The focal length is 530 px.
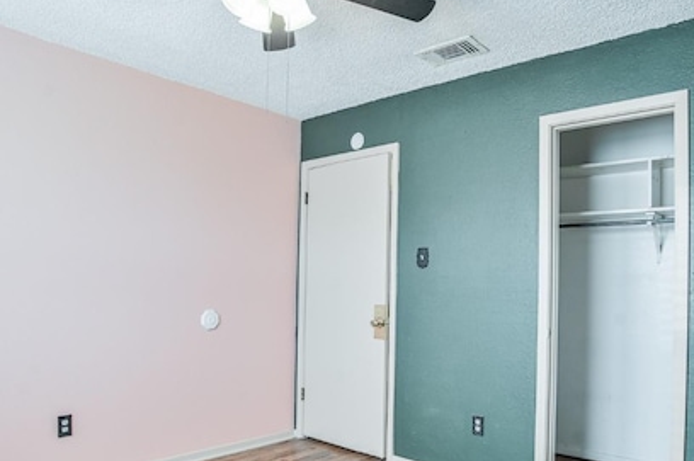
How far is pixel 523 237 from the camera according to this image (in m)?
3.02

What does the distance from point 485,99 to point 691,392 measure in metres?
1.97

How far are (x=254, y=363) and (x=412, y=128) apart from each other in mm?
2038

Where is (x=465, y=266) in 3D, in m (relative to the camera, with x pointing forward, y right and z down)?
(3.26, 0.74, 0.23)

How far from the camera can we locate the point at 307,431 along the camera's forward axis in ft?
13.3

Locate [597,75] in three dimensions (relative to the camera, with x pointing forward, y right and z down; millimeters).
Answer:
(2838, 1341, -816)

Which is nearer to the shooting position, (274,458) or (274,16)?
(274,16)

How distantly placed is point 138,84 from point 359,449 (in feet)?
9.26

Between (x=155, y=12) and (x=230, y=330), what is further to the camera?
(x=230, y=330)

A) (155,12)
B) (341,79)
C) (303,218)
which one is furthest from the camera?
(303,218)

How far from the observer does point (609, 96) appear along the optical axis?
2785 mm

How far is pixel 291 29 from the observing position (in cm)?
217

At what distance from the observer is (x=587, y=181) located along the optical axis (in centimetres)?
386

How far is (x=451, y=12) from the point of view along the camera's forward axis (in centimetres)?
261

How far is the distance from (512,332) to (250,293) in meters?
1.93

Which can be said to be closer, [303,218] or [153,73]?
[153,73]

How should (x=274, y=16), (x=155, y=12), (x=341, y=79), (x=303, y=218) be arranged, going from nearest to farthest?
(x=274, y=16), (x=155, y=12), (x=341, y=79), (x=303, y=218)

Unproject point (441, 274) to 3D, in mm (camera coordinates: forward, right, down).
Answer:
(3381, 613, 291)

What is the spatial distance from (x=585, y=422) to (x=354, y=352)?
1755mm

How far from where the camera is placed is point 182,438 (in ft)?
11.5

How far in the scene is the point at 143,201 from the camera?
11.3 feet

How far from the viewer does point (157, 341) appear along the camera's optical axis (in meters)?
3.43

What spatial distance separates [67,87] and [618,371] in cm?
393
